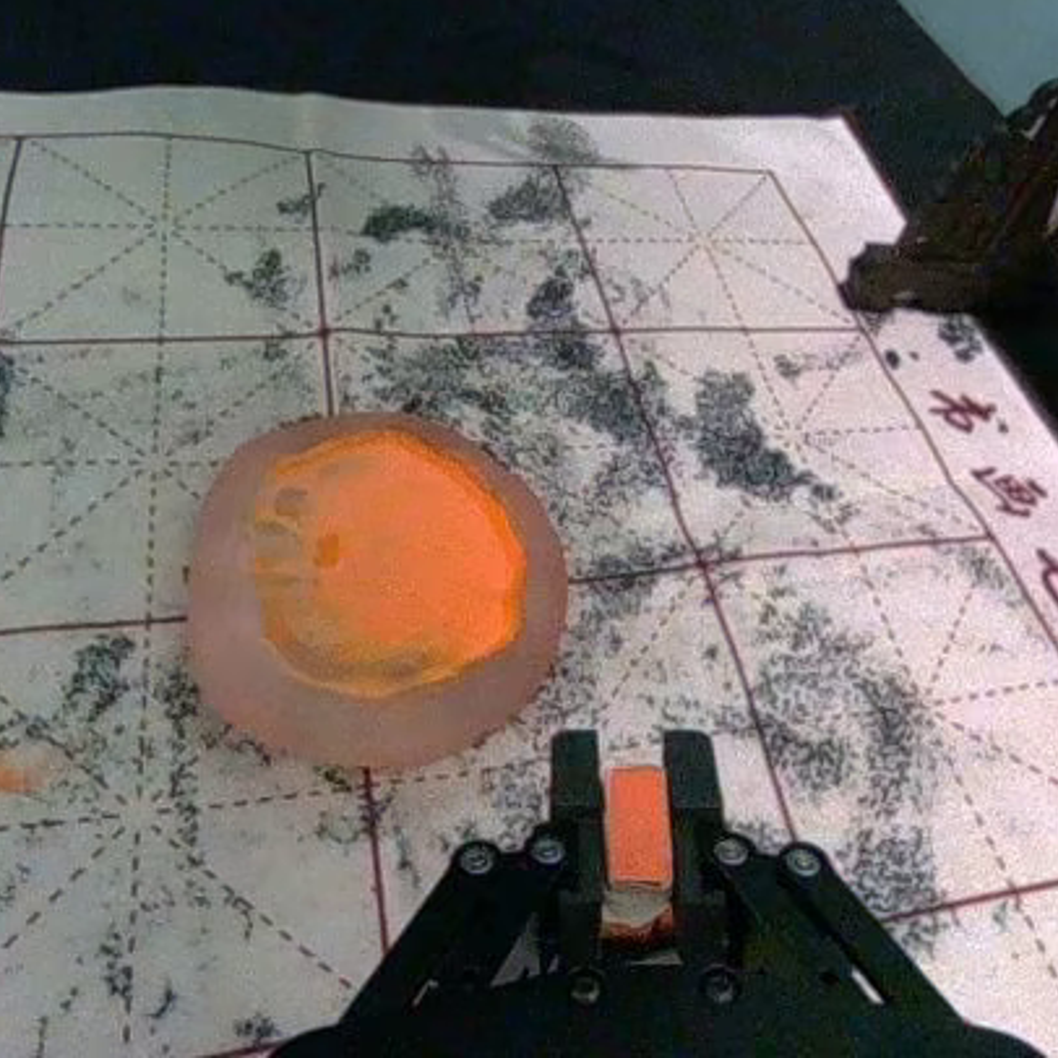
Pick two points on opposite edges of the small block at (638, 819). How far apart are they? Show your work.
Physical span ≈ 1.7 cm
Edges: (638, 767), (638, 887)
Span in the image = 887 - 767 = 120 px
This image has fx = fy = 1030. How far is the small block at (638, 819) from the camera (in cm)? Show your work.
Depth = focal length · physical span / span in the image = 1030 · 1.7 / 120 = 14.6 cm
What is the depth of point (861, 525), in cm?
31.6
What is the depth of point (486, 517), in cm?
27.4
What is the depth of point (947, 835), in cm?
25.3
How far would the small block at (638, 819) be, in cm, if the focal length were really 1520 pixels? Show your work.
Depth = focal length · physical span / span in the image = 1520 · 1.7 / 120 = 21.5 cm
